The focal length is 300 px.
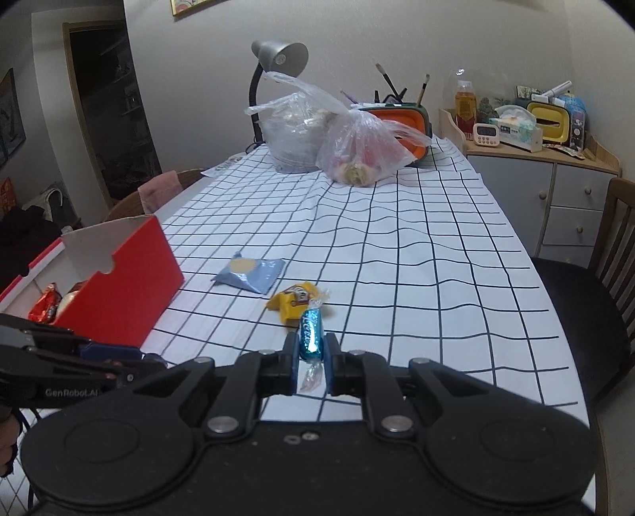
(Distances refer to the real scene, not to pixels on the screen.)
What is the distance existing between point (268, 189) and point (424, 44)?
2.511ft

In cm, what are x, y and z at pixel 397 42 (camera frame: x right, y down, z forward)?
(29.1, -77.8, 75.9)

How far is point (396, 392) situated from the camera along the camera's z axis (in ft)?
0.23

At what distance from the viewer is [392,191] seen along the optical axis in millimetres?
535

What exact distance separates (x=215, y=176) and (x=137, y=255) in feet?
2.08

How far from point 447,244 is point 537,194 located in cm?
56.7

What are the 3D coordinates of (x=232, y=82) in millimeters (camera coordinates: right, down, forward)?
(-315, -738, 966)

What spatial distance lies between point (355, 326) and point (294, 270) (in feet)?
0.42

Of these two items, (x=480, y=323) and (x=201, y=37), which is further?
(x=201, y=37)

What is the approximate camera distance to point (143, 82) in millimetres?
1007

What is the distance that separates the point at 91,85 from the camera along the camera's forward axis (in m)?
2.05

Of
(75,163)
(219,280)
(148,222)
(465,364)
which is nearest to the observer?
(465,364)

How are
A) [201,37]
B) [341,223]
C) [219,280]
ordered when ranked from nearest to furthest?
[219,280], [341,223], [201,37]

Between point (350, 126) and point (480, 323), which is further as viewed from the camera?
point (350, 126)

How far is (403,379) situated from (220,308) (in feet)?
0.97

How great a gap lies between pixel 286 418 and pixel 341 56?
107.5 centimetres

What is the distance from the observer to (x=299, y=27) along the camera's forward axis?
0.80 meters

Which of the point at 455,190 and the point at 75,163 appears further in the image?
the point at 75,163

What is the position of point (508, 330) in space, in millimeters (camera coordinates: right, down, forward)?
(191, 59, 239)

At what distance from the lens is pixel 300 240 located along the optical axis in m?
0.44

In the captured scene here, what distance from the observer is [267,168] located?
82.0cm

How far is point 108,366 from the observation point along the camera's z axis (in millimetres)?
143

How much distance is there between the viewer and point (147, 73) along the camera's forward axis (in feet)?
3.20
